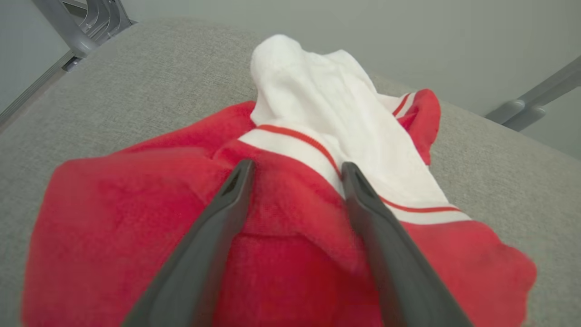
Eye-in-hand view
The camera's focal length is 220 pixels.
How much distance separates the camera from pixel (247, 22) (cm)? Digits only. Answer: 45.4
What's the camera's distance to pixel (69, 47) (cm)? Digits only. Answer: 44.7
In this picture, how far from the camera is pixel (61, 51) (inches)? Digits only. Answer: 17.7
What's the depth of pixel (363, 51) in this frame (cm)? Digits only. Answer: 44.4
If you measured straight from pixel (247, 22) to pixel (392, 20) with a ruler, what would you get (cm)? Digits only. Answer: 28.3
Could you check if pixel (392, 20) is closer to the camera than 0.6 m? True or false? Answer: True.
